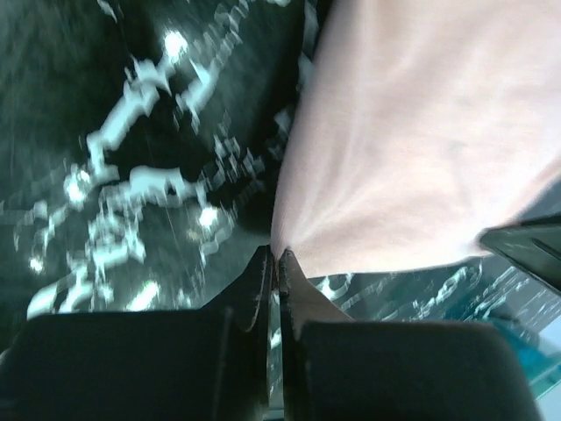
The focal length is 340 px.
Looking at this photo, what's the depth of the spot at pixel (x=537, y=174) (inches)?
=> 9.8 inches from the camera.
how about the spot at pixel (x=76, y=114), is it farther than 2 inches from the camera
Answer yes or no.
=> yes
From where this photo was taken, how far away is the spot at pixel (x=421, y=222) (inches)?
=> Around 8.7 inches.
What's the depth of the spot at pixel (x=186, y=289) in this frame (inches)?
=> Looks like 6.7 inches.
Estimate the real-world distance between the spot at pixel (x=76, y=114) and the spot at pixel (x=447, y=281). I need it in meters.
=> Around 0.318 meters.
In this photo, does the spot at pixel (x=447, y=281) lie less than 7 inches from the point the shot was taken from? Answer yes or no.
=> no
